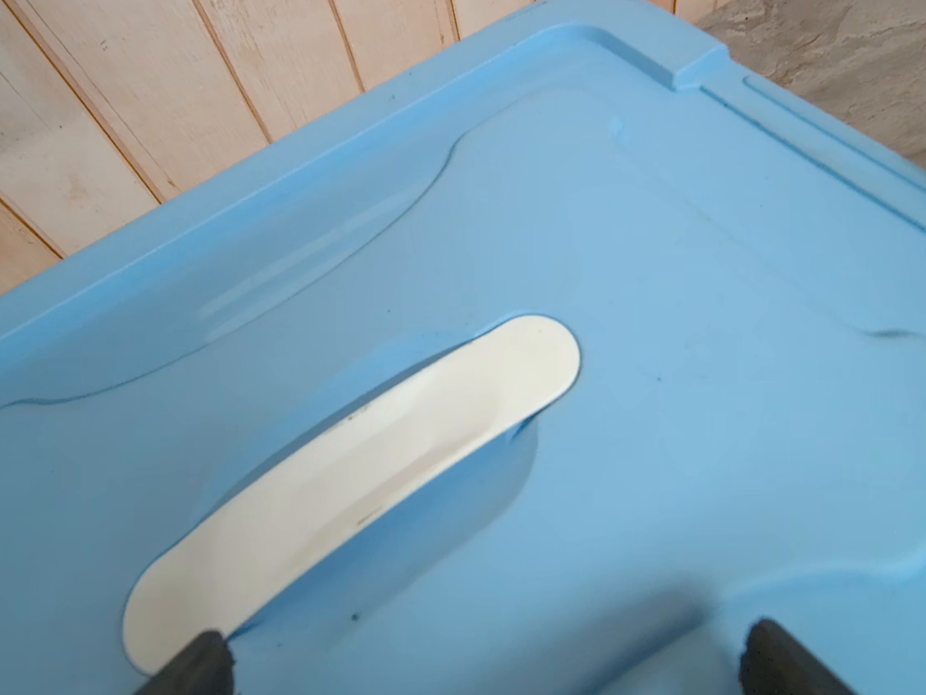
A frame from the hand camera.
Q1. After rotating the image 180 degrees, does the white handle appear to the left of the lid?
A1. No.

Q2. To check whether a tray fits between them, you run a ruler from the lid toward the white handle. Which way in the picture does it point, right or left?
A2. Left.

